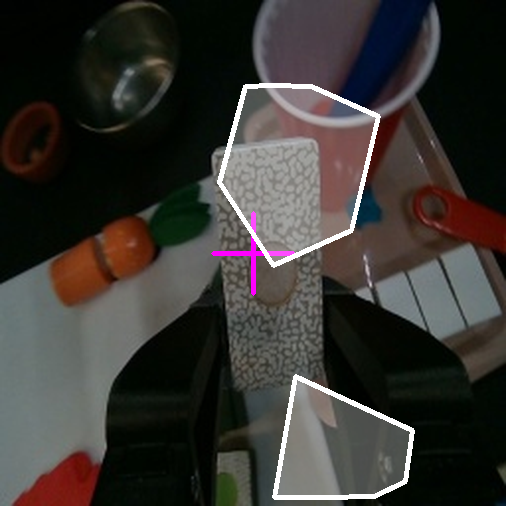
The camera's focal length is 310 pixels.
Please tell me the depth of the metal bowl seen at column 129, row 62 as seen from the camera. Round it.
The depth is 0.33 meters.
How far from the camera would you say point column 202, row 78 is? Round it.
Point column 202, row 78 sits about 0.33 meters away.
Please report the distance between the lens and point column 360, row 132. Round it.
0.16 meters.
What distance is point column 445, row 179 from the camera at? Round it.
0.24 meters.
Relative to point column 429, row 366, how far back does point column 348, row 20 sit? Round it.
Approximately 0.13 meters.
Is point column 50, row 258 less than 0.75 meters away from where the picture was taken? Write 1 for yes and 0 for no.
1
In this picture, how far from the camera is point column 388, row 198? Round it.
I'd say 0.25 meters.
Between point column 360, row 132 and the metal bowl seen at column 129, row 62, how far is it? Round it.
They're about 0.27 meters apart.
